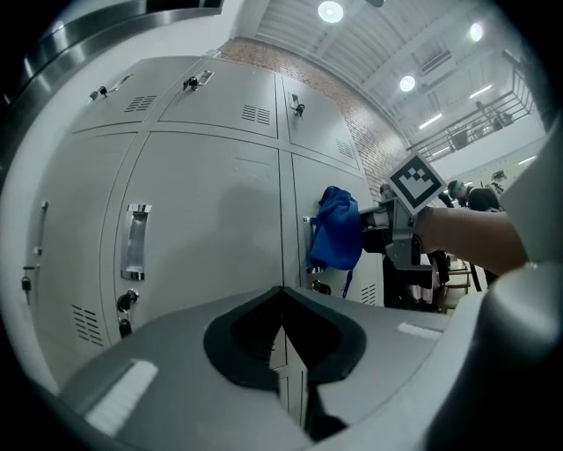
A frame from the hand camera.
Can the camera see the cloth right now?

Yes.

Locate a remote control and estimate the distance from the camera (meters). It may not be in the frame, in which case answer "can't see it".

can't see it

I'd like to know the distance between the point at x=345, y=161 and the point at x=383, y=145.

3.231 m.

